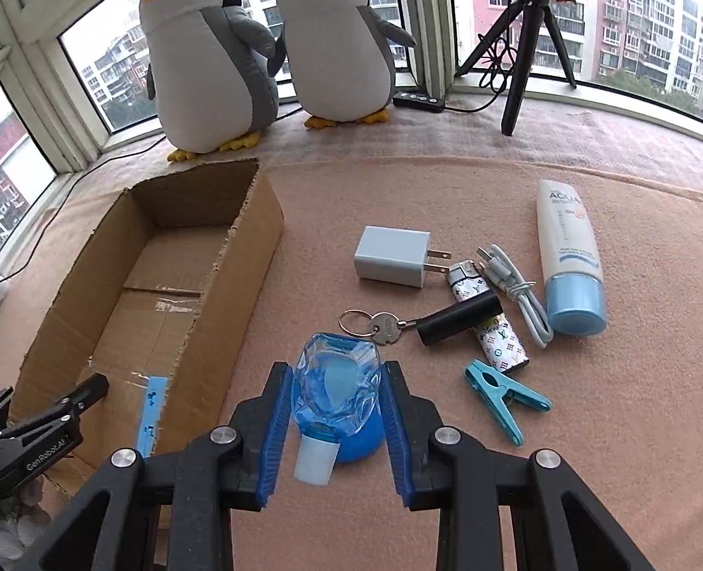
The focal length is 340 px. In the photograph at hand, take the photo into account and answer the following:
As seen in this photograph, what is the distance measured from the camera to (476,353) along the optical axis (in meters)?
0.193

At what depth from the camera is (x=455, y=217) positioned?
0.854 ft

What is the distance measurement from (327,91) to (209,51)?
6.06 inches

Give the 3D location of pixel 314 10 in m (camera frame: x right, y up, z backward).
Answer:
(-0.035, 0.291, -0.268)

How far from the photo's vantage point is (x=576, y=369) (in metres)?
0.172

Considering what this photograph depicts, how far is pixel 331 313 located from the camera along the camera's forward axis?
227 millimetres

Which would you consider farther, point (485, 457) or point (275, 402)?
point (275, 402)

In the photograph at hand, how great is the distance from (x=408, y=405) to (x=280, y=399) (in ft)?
0.128

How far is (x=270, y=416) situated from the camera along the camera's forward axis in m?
0.088

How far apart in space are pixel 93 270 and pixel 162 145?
13.35 inches

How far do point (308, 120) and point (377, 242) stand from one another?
0.830 ft

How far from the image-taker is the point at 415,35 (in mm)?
337

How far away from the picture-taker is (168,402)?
0.136 metres

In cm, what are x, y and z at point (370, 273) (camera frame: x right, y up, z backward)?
(1.3, 0.8, -23.0)

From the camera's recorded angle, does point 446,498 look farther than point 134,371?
No

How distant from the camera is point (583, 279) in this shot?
0.572ft

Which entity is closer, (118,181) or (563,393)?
(563,393)
